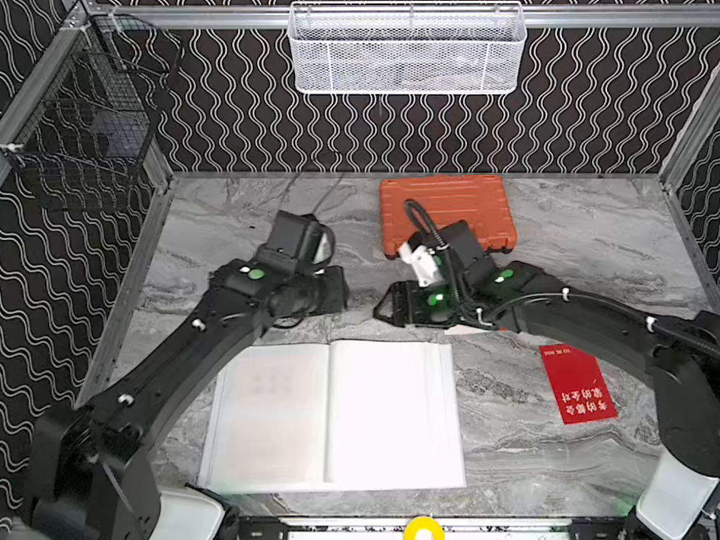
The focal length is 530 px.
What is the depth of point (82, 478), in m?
0.454
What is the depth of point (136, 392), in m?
0.458
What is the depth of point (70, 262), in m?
0.921
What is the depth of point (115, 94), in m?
1.049
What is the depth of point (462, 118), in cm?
116.7
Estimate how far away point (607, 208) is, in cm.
118.0
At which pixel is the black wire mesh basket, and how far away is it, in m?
(102, 103), 1.051 m
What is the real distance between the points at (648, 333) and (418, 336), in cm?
51.6
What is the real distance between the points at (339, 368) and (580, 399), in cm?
41.4
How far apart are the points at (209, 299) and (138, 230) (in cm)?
73.7
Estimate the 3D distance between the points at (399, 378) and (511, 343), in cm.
21.6
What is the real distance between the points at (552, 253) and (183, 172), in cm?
86.8
